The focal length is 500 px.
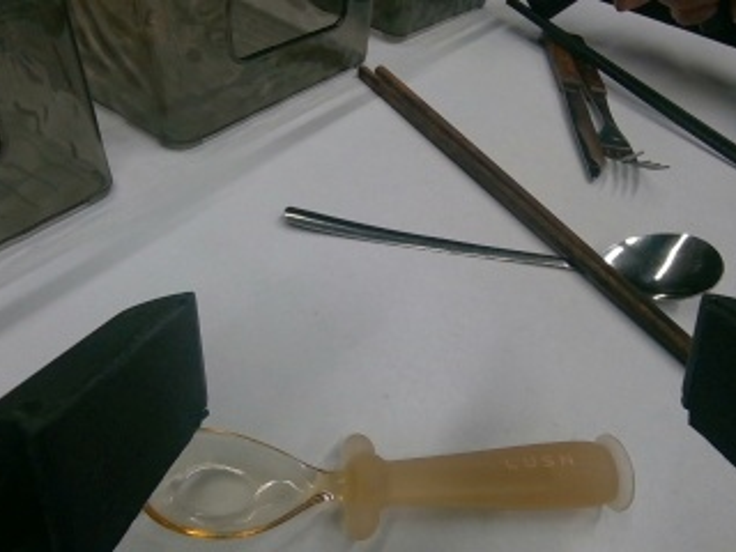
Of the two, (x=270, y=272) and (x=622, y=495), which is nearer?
(x=622, y=495)

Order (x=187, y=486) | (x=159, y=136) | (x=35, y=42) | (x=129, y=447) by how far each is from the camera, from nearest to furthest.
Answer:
(x=129, y=447), (x=187, y=486), (x=35, y=42), (x=159, y=136)

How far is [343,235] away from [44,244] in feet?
0.351

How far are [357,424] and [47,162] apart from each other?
0.446 ft

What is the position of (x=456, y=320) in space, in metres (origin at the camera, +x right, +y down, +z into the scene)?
(0.033, 0.017, 0.184)

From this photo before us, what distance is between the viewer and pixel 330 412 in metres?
0.153

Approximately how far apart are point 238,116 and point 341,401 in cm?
15.5

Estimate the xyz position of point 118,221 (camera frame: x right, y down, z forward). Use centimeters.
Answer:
(-9.4, -2.0, 19.4)

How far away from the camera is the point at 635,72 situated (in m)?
0.376

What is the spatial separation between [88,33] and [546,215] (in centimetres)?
21.0

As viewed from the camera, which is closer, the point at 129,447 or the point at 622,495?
the point at 129,447

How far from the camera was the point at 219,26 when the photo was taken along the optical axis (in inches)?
8.19

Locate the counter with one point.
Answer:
(371,334)

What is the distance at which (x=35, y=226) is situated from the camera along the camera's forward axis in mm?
185

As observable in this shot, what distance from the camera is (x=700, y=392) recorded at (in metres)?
0.077

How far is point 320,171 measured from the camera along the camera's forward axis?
23.3cm

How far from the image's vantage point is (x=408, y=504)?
0.129 m

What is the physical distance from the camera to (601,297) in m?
0.202
